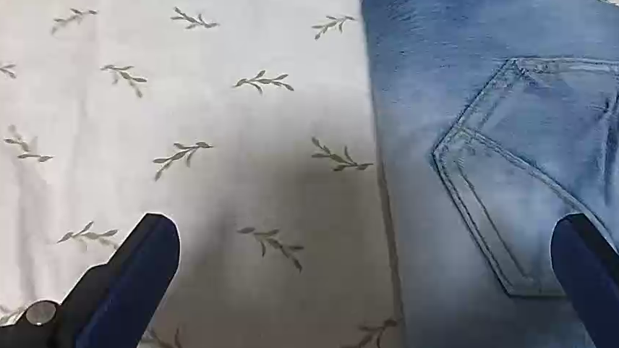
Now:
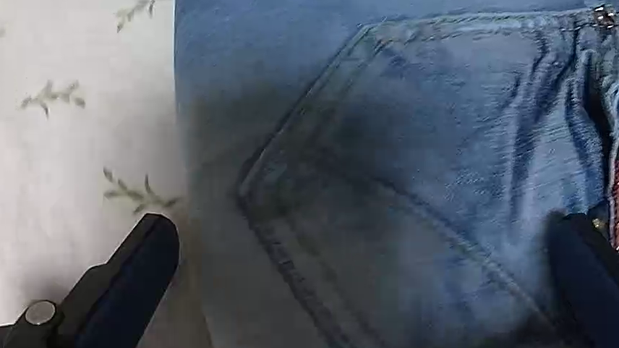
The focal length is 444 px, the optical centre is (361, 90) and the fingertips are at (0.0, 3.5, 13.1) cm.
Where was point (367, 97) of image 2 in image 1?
[514, 104]
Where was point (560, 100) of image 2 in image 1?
out of view
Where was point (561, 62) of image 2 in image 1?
out of view
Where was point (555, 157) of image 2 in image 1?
out of view
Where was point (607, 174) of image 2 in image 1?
out of view
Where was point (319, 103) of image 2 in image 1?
[484, 104]
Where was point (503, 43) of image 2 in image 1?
[598, 79]
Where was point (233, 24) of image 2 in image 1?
[422, 47]
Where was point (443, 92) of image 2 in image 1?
[560, 106]
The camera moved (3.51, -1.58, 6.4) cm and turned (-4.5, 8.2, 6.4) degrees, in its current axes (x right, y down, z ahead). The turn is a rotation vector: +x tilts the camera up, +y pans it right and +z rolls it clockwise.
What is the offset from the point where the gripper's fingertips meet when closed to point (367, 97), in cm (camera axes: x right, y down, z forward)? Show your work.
Same point in image 1: (514, 104)
Lens distortion: too large to triangulate
Depth ≈ 11.9 cm
Right of the camera = (x - centre x) · depth / focal length = (367 - 361) · 11.9 / 444 = 0.2 cm
Down from the camera = (y - centre y) · depth / focal length = (97 - 90) · 11.9 / 444 = 0.2 cm
From the fingertips = (right, down, depth) - fingertips = (0.2, 0.2, 11.9) - (0.0, 3.5, 13.1) = (0.2, -3.3, -1.2) cm
Would the fingertips close on that exact spot? no
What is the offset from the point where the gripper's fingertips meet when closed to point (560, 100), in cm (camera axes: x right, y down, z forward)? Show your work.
Same point in image 1: out of view, so can't triangulate
Depth ≈ 12.1 cm
Right of the camera ≈ 5.8 cm
Down from the camera ≈ 0.3 cm
From the fingertips = (right, down, depth) - fingertips = (5.8, 0.3, 12.1) - (0.0, 3.5, 13.1) = (5.8, -3.2, -1.0) cm
Would the fingertips close on that exact spot? no
